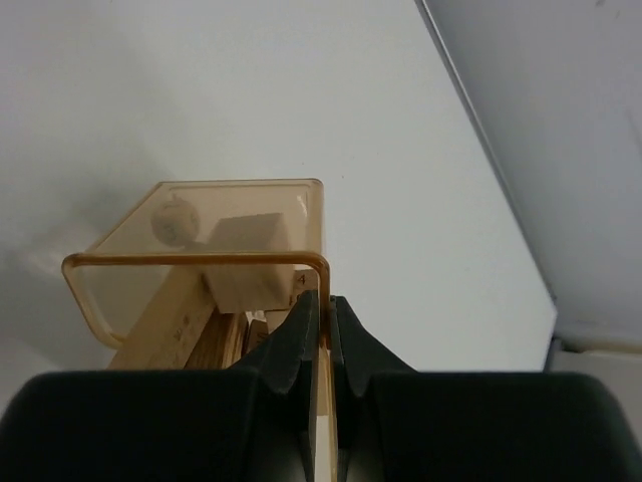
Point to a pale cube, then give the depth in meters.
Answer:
[247,286], 0.155 meters

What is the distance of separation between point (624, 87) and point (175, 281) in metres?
0.52

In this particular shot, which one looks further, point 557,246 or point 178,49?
point 557,246

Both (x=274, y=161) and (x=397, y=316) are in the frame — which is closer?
(x=274, y=161)

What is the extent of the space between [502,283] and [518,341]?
0.10 meters

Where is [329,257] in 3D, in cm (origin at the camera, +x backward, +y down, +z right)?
(-31.5, 0.9, 0.1)

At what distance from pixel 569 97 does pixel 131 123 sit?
19.15 inches

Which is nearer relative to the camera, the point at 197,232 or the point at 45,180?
the point at 197,232

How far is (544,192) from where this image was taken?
0.59 meters

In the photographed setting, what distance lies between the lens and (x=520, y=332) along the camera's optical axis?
560 mm

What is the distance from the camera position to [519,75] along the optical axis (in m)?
0.48

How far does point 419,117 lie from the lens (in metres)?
0.41

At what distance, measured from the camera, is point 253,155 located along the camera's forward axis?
27.0 cm

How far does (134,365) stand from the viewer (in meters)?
0.12

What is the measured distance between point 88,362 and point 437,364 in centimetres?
32.8

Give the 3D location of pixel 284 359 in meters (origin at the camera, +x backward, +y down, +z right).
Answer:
(-0.083, 0.024, -0.009)

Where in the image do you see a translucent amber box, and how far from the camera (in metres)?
[201, 226], 0.142 metres

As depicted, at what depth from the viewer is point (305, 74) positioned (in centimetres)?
30.3

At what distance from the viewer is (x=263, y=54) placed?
0.28m
